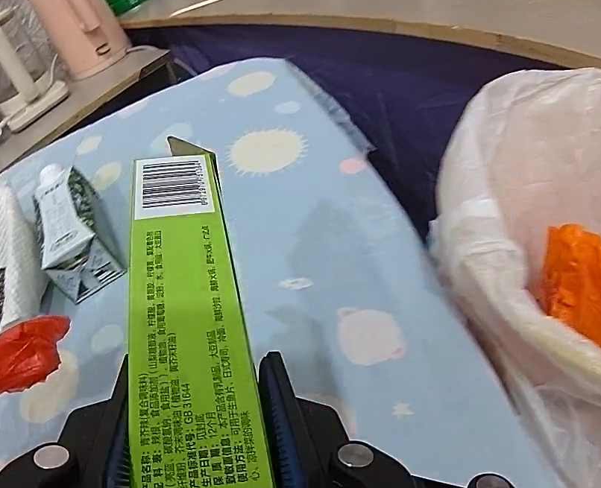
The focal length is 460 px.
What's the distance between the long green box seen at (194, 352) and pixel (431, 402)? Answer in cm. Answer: 14.8 cm
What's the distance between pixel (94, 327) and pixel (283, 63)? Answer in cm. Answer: 36.5 cm
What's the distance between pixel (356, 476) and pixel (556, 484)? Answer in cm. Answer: 15.7 cm
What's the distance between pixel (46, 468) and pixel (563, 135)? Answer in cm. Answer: 37.8 cm
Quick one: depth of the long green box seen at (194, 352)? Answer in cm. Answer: 10.0 cm
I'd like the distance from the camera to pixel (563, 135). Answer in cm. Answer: 31.6 cm
